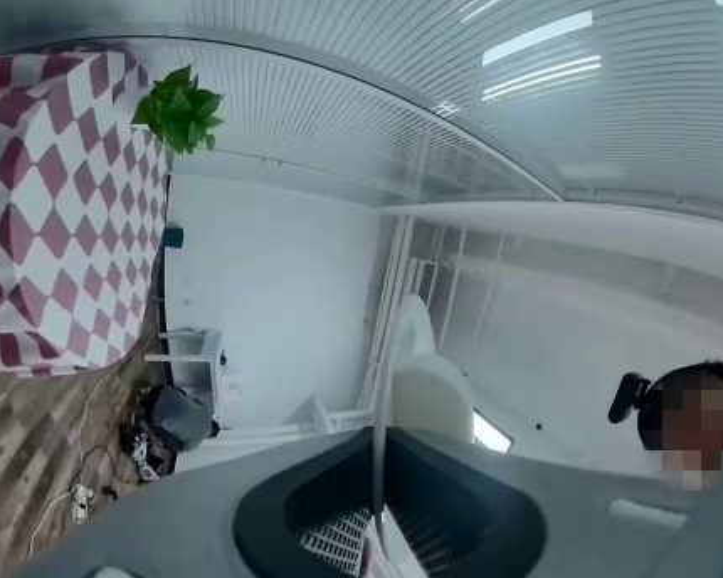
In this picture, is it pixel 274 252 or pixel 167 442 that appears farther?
pixel 274 252

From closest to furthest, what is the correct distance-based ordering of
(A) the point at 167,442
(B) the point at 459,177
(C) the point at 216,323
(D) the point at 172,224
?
(B) the point at 459,177 < (A) the point at 167,442 < (D) the point at 172,224 < (C) the point at 216,323

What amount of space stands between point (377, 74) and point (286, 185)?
2020 millimetres

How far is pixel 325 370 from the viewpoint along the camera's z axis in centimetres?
349.7

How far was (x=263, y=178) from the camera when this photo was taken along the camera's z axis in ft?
7.05

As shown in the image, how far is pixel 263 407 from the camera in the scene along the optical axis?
3.25 metres

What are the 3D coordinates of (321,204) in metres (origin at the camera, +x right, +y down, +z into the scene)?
(-0.456, -0.968, 2.837)

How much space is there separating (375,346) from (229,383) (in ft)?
6.17

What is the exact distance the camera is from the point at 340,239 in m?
3.07

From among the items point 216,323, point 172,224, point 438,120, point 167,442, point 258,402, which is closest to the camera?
point 438,120

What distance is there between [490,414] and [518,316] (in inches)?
42.99

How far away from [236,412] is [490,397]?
10.666 ft

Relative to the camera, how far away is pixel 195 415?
77.79 inches

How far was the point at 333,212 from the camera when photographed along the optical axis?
2920 millimetres

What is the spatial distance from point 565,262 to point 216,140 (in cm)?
271.8

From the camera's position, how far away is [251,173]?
77.92 inches

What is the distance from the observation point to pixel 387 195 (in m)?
2.11

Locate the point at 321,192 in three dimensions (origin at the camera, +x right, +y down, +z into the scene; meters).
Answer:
(-0.409, -0.985, 2.517)

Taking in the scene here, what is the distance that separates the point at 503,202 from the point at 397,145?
76.7cm

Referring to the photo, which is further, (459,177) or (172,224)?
(172,224)

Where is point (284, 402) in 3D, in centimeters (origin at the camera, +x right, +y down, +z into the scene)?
(-111.7, 160.2, 336.7)

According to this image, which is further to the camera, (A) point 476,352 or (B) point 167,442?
(A) point 476,352

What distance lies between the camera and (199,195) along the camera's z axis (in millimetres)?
2334
